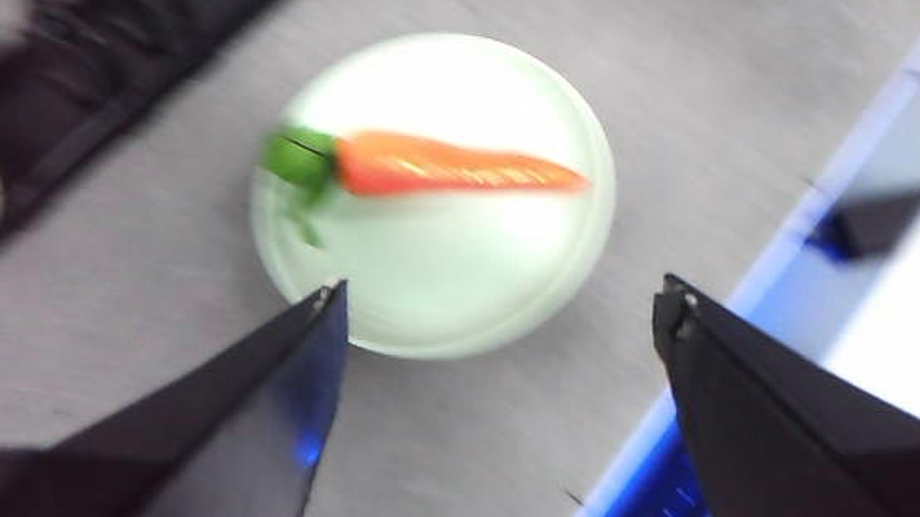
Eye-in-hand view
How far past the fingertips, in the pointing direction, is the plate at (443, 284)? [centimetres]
approx. 25.5 centimetres
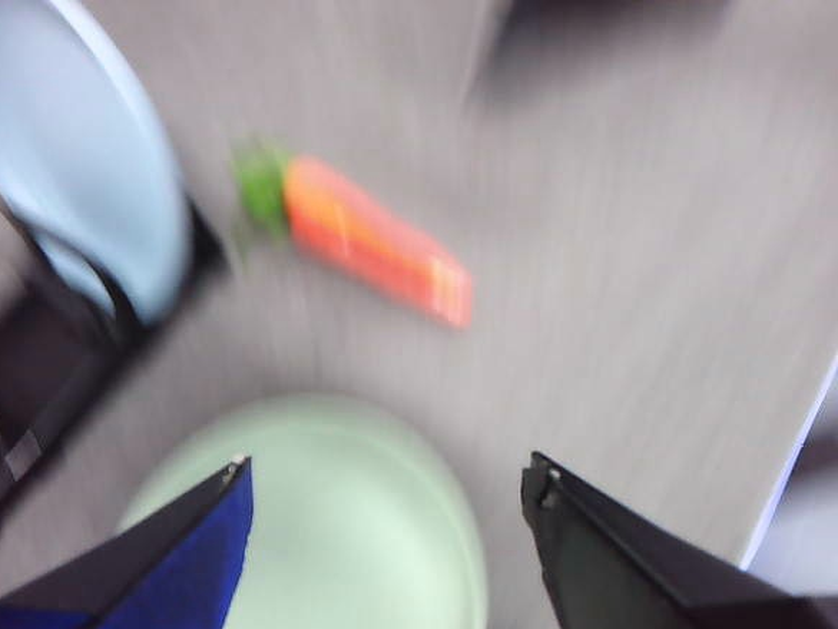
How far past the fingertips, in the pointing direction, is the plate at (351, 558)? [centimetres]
approx. 17.3 centimetres
